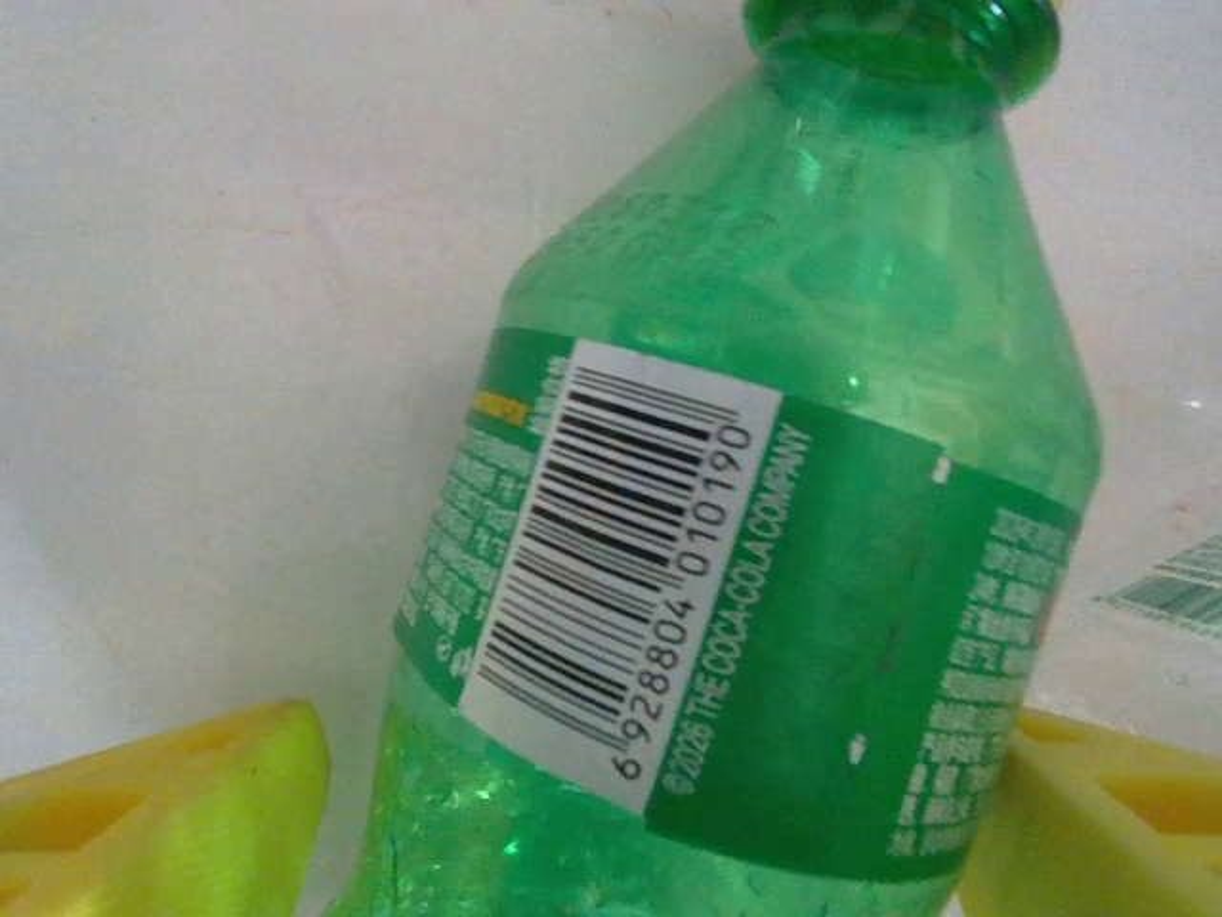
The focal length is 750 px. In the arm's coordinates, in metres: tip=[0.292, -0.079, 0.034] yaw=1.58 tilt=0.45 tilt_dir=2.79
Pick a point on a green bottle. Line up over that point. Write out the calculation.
Green bottle: pixel (718, 625)
Spot straight below the gripper: (624, 737)
Error right in the image ≈ 0.001 m
Error up in the image ≈ 0.024 m
Image right, in the arm's axes = (cos(yaw), sin(yaw)) = (cos(1.58), sin(1.58)) = (-0.009, 1.000)
Image up, in the arm's axes = (-sin(yaw), cos(yaw)) = (-1.000, -0.009)
Move = error right × image right + error up × image up = 0.001 × (-0.009, 1.000) + 0.024 × (-1.000, -0.009) = (-0.024, 0.001) m
Goal = tip + move = (0.292, -0.079) + (-0.024, 0.001) = (0.268, -0.078) m
Distance to move = √((-0.024)² + 0.001²) = 0.024 m
Lined up before moving (within 0.02 m)? 0.024 ≥ 0.02, so no
